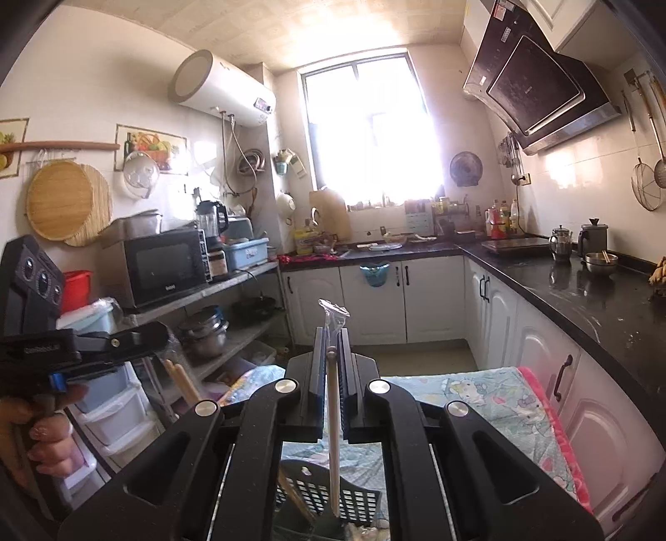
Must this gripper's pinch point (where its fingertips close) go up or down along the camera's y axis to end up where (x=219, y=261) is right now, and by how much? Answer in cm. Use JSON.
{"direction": "up", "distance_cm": 9.6}

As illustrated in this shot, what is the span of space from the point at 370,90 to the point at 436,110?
662mm

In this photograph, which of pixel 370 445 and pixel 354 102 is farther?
pixel 354 102

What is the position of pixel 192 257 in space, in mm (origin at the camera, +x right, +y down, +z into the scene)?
(-609, -70, 1010)

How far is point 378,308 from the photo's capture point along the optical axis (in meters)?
1.68

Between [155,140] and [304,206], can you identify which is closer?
[155,140]

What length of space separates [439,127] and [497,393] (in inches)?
81.74

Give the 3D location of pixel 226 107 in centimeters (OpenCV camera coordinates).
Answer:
(-73.8, -116.6, 141.3)

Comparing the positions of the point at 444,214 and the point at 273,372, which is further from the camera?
the point at 444,214

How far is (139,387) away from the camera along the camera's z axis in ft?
2.33

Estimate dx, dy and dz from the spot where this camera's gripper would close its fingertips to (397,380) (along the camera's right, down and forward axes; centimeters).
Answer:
(16.5, 23.1, 45.7)

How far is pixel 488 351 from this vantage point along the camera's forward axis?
1.03 metres

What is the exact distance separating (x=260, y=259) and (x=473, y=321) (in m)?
1.41

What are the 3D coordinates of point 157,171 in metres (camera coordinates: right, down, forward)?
(-0.963, -0.566, 1.091)

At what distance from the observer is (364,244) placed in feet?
6.72

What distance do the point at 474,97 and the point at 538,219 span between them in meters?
1.19

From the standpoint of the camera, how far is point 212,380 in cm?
114.2

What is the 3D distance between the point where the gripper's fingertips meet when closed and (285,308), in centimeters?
171.3

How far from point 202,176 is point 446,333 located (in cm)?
202.0

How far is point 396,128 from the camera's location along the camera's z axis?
6.371ft

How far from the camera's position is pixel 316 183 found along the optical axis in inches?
88.47

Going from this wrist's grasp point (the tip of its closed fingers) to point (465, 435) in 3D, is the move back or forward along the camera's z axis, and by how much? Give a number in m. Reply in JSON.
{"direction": "back", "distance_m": 0.076}

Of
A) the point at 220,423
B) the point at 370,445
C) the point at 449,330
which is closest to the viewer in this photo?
the point at 220,423

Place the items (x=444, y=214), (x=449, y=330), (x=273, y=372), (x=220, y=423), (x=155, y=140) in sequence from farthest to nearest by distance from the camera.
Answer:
(x=444, y=214) > (x=449, y=330) > (x=155, y=140) > (x=273, y=372) > (x=220, y=423)

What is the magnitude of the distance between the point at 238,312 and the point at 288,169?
1.33 metres

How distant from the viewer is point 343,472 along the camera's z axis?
0.33 meters

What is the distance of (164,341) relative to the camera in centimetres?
13.7
